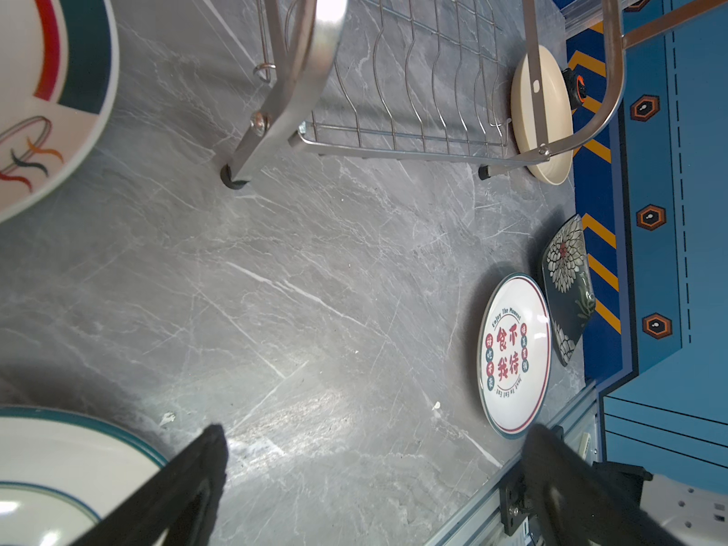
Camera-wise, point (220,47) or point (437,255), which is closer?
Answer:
Point (220,47)
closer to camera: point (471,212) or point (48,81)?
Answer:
Point (48,81)
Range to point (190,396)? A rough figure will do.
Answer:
About 19 centimeters
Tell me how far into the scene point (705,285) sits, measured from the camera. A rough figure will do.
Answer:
About 52 centimeters
